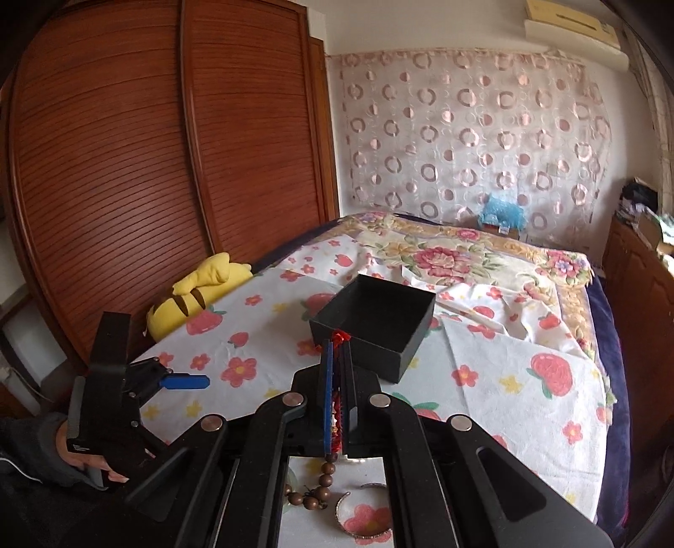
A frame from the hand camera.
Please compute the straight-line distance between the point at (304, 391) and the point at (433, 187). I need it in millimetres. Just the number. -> 2153
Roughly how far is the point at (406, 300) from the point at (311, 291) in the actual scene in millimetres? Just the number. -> 186
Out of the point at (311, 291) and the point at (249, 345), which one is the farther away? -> point at (311, 291)
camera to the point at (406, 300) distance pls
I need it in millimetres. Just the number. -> 369
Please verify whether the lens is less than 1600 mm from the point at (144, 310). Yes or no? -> yes
